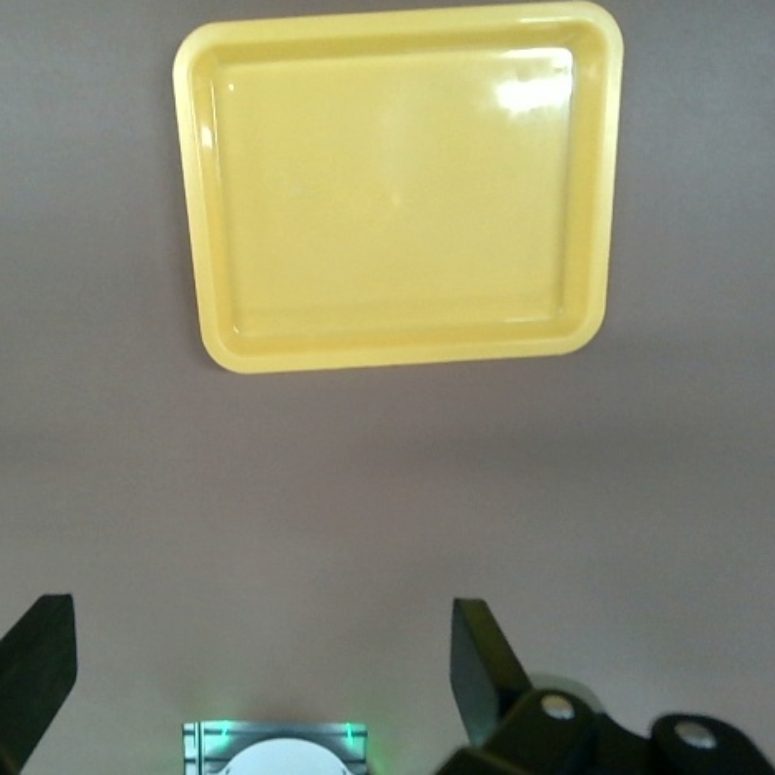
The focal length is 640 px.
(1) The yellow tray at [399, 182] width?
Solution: ~0.333 m
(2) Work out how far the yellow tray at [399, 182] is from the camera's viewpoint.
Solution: ~0.519 m
